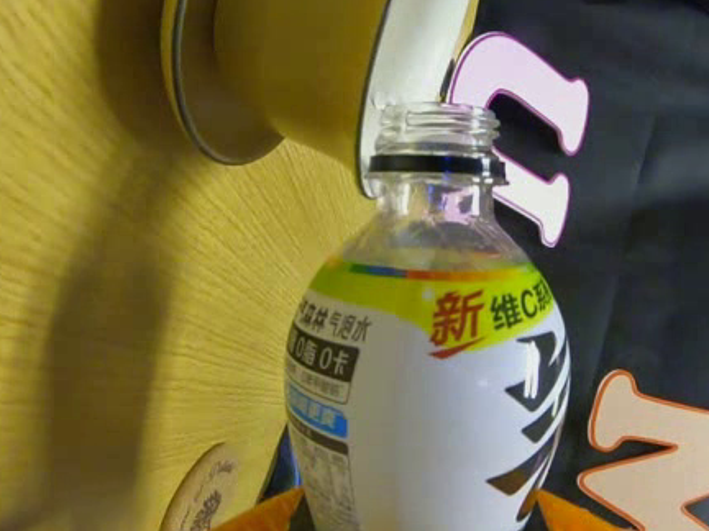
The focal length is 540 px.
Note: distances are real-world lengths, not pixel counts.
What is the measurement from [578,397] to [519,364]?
0.703m

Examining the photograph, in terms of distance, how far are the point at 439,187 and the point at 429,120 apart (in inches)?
0.71

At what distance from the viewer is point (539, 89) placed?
75.9cm

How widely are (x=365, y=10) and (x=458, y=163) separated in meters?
0.052

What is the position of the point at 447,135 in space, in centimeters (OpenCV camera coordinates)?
(2.1, -3.5, 11.7)

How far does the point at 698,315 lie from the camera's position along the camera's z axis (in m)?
0.731

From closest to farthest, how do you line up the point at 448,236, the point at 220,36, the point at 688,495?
the point at 220,36 < the point at 448,236 < the point at 688,495

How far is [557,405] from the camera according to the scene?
0.375ft

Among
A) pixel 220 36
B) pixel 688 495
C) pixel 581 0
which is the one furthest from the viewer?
pixel 581 0

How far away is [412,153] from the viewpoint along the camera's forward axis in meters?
0.116

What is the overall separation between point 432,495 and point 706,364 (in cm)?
81.2

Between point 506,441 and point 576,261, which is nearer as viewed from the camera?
point 506,441

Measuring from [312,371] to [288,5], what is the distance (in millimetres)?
83

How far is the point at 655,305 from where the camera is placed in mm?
753

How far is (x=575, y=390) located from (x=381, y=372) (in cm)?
71.9

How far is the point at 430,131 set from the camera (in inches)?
4.58

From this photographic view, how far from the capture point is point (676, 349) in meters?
0.713

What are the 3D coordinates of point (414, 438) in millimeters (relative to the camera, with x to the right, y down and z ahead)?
(12, 41, 103)

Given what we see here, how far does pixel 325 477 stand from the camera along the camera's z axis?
0.375 ft

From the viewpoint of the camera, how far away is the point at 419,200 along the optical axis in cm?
11.9

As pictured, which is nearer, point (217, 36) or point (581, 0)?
point (217, 36)

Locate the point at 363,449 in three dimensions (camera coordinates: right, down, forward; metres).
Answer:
(0.001, 0.045, 0.106)

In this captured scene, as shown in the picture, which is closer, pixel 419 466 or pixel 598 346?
pixel 419 466
